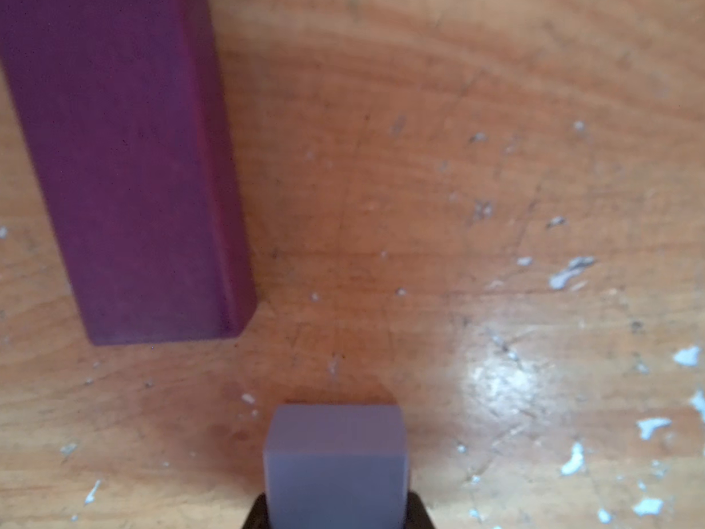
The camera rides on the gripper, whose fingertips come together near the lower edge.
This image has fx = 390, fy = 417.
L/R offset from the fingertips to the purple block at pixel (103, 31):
34 mm left
